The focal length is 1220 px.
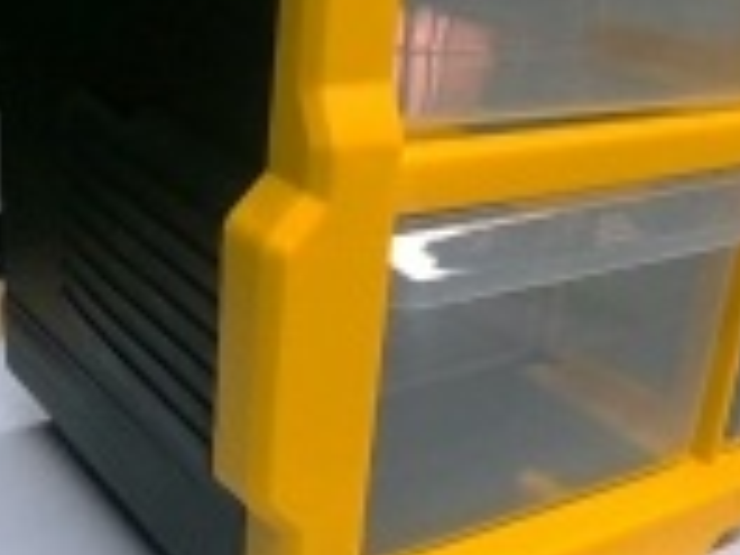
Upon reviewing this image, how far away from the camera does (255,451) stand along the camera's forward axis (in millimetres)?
219

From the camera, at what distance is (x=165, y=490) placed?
0.27 m

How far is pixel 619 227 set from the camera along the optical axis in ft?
0.83

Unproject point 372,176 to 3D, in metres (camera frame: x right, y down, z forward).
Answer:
(0.000, -0.017, 0.205)

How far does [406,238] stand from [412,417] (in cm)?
4.7

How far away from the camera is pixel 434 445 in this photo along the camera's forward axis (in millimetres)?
261

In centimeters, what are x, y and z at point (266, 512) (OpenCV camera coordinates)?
(-1.9, 4.3, 22.4)

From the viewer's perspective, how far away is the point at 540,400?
0.28 m

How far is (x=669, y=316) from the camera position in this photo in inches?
11.49

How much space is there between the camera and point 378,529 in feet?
0.85

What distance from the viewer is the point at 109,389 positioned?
0.29 meters

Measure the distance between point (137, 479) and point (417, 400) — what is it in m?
0.08

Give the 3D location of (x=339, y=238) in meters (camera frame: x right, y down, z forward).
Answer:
(-0.005, -0.006, 0.206)

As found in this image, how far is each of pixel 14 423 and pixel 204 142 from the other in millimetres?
156

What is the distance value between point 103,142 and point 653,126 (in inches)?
4.68

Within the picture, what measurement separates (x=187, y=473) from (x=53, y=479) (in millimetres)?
80

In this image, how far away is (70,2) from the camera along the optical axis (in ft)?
0.90
